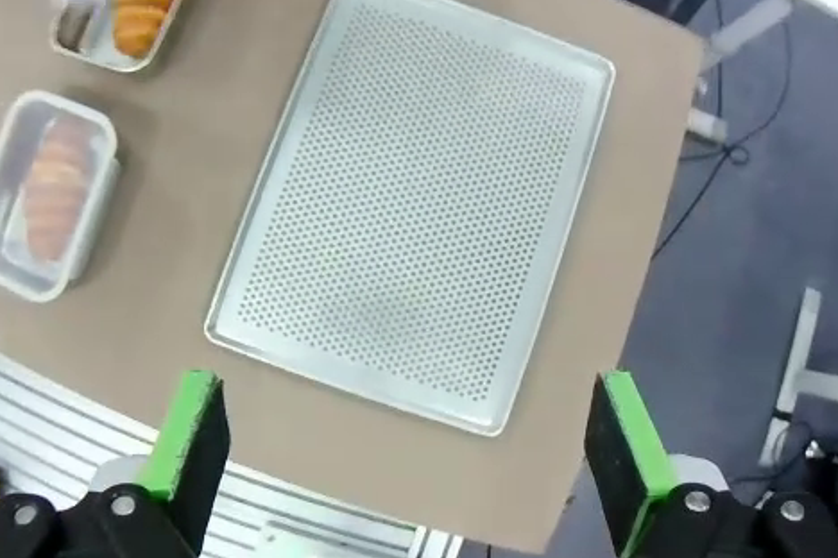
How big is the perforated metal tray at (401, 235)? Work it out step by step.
True span ≈ 41.1 cm
Edge pixels: (349, 390), (479, 11)
Span in the image = √((479 - 349)² + (390 - 11)²) = 401 px
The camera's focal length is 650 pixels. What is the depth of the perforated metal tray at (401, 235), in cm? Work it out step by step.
Depth = focal length · true span / span in the image = 650 · 41.1 / 401 = 66.6 cm
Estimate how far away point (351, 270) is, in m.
0.627
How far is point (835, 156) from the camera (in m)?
1.638
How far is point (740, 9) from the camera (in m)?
1.673
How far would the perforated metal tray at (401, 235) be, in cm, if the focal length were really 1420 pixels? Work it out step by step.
Depth = focal length · true span / span in the image = 1420 · 41.1 / 401 = 145.5 cm
